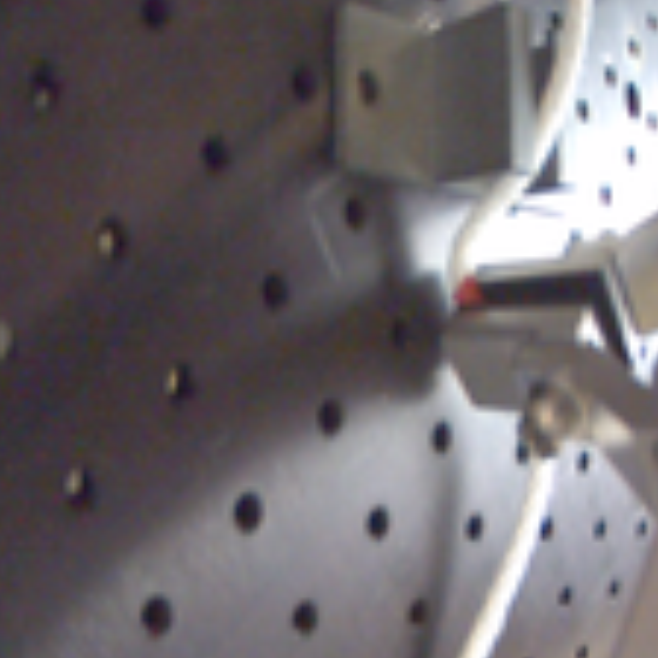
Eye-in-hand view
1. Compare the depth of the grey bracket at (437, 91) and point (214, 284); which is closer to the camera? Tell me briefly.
For the grey bracket at (437, 91) versus point (214, 284), closer to the camera is point (214, 284).
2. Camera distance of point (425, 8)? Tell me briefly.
Point (425, 8) appears at a camera distance of 14.7 cm.
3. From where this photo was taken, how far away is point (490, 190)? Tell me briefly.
Seen from the camera, point (490, 190) lies at a depth of 14.1 cm.
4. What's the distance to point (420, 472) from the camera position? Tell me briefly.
The range from the camera to point (420, 472) is 14.9 cm.
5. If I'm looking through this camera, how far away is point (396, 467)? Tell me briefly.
Point (396, 467) appears at a camera distance of 14.4 cm.
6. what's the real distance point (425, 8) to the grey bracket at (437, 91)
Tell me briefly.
The direct distance between point (425, 8) and the grey bracket at (437, 91) works out to 1.9 cm.
